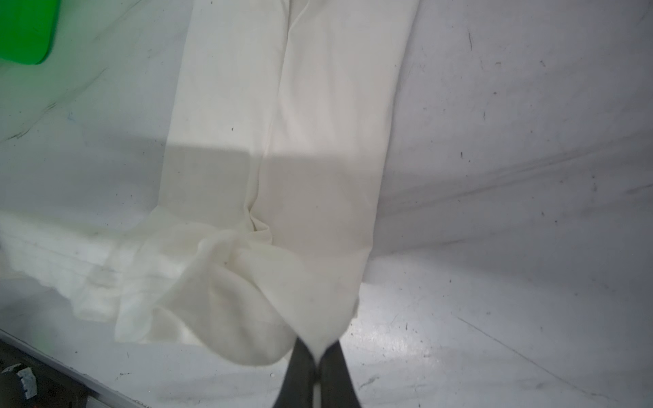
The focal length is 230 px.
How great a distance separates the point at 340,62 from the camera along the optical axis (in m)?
0.205

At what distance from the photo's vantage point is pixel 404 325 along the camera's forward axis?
18.3 cm

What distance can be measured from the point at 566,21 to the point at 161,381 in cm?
46.8

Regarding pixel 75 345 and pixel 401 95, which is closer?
pixel 401 95

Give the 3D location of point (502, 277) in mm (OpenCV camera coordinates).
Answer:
(135, 52, 166)

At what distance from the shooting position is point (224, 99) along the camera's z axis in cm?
23.8

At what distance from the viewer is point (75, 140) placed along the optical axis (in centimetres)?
30.2

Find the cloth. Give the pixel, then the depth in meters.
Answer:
[318,141], 0.204 meters

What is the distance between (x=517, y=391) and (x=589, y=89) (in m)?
0.202

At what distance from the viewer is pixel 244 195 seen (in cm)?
22.3

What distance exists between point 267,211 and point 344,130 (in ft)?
0.322

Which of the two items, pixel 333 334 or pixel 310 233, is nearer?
pixel 333 334

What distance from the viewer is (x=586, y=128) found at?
15.7cm

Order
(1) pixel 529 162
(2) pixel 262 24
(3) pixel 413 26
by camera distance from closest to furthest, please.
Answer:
(1) pixel 529 162 → (3) pixel 413 26 → (2) pixel 262 24

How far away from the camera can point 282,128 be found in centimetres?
21.6

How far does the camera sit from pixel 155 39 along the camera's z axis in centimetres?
27.0

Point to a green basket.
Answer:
(24, 28)

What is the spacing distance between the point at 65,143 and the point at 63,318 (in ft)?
0.704

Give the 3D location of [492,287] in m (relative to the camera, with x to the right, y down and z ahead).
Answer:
(0.128, 0.058, 0.167)
